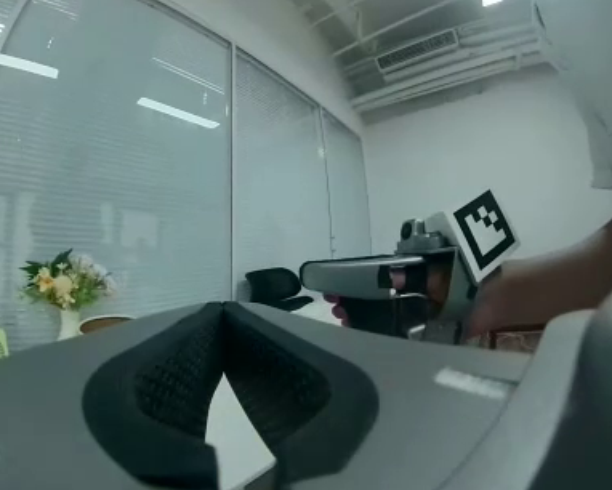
Operator: Can you see whether pixel 241,48 or pixel 401,216 is farther from the camera?
Robot: Pixel 401,216
Operator: Can you see whether pixel 385,112 or pixel 48,5 is farther from the camera?
Robot: Pixel 385,112
Operator: Can you see whether pixel 289,98 or pixel 340,162 is farther from the camera?
Robot: Pixel 340,162
Operator: From pixel 48,5, how far is pixel 327,61?
Robot: 2.72 m
Operator: How far is pixel 327,61 from me, looking through this camera?
Robot: 2.34 m
Operator: What distance separates pixel 340,162 from pixel 241,48?
Robot: 1.42 m
Operator: Find the distance between pixel 401,216 and pixel 289,98.
Robot: 1.95 m
